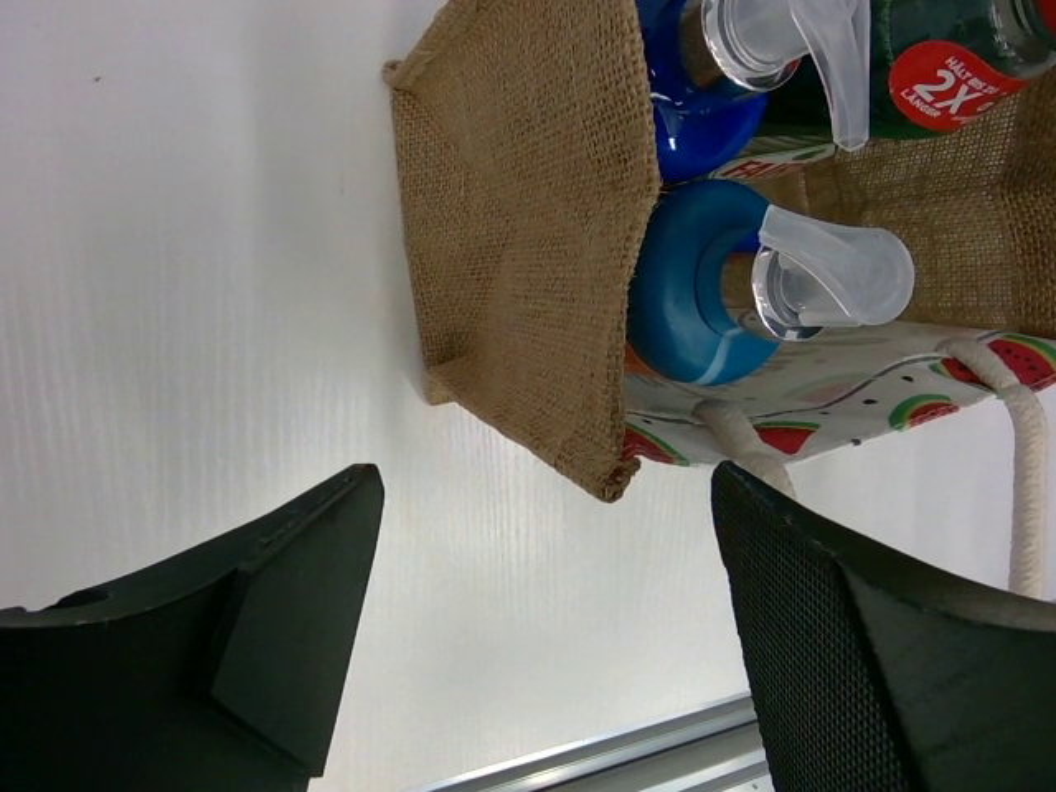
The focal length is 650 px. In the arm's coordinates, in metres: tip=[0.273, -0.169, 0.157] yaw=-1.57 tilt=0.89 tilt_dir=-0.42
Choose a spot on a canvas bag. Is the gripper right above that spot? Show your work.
Canvas bag: pixel (522, 108)
Where the gripper would land: (399, 418)
Error right in the image: about 0.012 m
Error up in the image: about 0.097 m
Image right, in the arm's axes = (cos(yaw), sin(yaw)) = (cos(-1.57), sin(-1.57)) = (0.001, -1.000)
Image up, in the arm's axes = (-sin(yaw), cos(yaw)) = (1.000, 0.001)
Move = error right * image right + error up * image up = 0.012 * (0.001, -1.000) + 0.097 * (1.000, 0.001) = (0.097, -0.012) m
Target = tip + move = (0.273, -0.169) + (0.097, -0.012) = (0.370, -0.181) m
Distance to move = sqrt(0.097^2 + (-0.012)^2) = 0.098 m
Lined up (within 0.02 m)? 0.098 >= 0.02, so no
